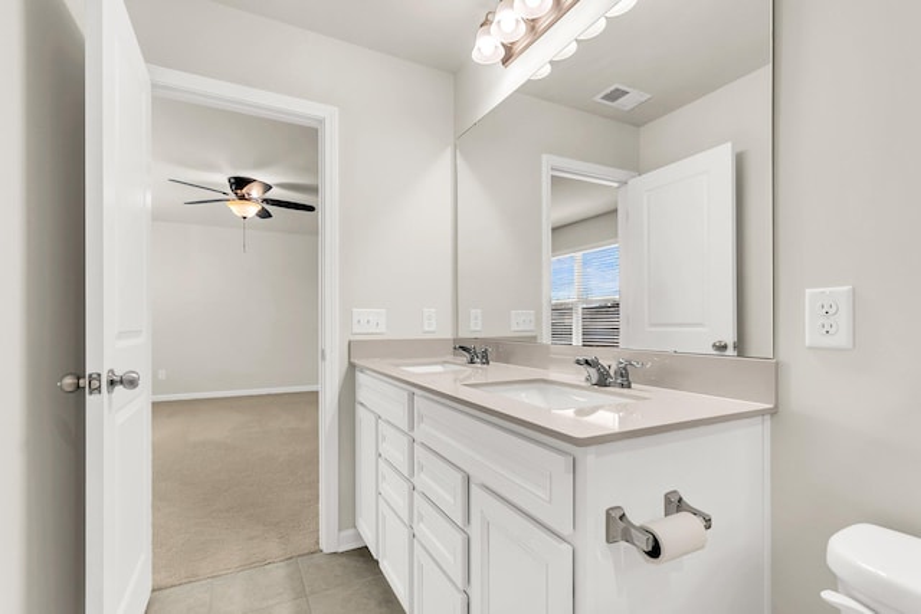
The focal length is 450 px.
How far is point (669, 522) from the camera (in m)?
0.78
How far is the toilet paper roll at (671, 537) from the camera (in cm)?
74.7
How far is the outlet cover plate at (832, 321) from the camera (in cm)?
90.9
